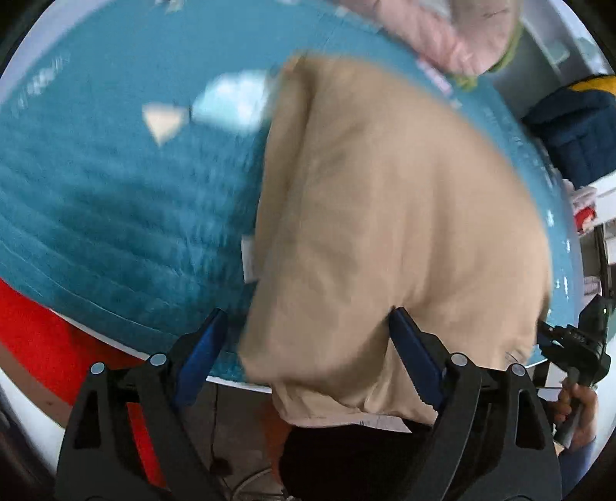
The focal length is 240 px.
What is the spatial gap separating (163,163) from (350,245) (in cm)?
12.7

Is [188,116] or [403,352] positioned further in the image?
[188,116]

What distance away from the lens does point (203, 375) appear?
81 millimetres

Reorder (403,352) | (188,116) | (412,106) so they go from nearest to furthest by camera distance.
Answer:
(403,352) < (412,106) < (188,116)

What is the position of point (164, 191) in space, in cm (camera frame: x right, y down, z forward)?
(-9.0, -3.5, 12.4)

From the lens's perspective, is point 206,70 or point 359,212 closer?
point 359,212

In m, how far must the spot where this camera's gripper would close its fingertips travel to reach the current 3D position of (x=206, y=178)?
0.102

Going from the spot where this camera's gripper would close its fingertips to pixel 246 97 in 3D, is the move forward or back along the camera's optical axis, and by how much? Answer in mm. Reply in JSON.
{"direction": "forward", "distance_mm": 28}

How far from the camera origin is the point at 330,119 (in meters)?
0.112

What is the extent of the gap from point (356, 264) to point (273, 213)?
0.210ft

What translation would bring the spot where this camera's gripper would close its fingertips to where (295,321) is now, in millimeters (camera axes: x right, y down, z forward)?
(-6, -3, -32)

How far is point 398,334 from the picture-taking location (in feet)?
0.330

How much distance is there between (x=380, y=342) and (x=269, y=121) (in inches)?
6.58

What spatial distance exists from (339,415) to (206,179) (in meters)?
0.164

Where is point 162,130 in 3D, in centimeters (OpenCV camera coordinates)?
(-10.4, -8.4, 12.8)

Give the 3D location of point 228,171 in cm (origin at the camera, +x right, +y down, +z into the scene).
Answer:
(-5.3, -5.0, 14.2)

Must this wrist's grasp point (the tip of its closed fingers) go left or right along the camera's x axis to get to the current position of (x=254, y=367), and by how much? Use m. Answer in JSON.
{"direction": "left", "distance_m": 0.026}

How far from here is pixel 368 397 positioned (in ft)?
0.351

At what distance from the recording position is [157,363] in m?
0.063

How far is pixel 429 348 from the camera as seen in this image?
0.078 m

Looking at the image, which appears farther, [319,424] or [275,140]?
[275,140]

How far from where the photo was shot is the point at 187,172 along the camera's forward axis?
0.130 metres

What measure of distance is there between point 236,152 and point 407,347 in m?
0.154

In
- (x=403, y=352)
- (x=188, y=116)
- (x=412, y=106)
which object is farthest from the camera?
(x=188, y=116)

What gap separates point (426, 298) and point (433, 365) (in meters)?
0.056

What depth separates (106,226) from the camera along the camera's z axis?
0.109 meters

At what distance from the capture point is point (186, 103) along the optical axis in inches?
5.46
